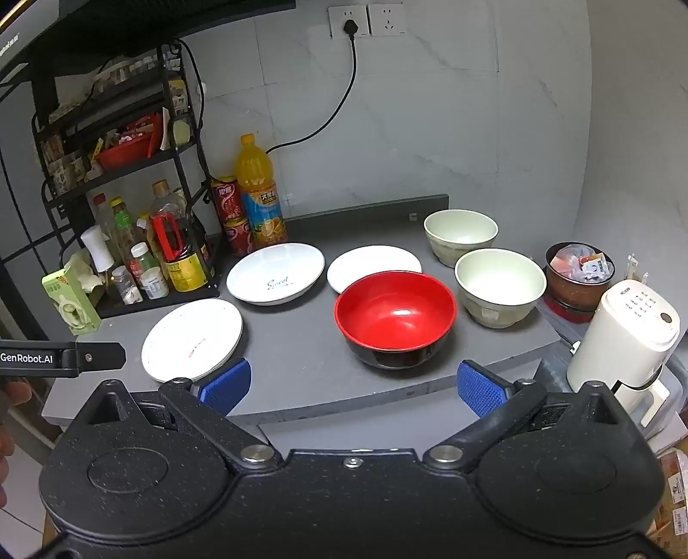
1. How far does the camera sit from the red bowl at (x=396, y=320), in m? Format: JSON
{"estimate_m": 0.485}
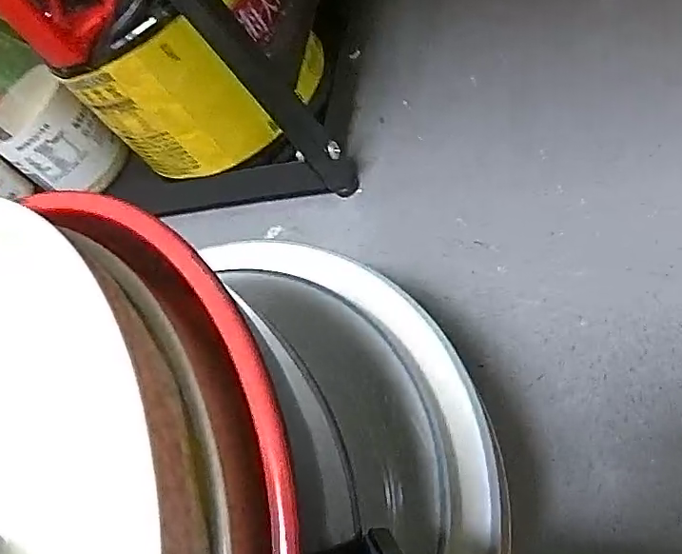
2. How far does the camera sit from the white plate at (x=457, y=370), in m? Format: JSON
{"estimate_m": 0.200}
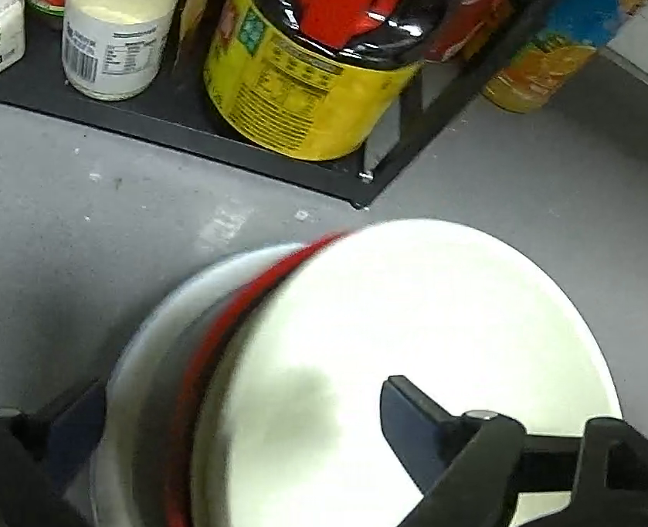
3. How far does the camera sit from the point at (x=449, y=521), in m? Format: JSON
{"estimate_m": 0.071}
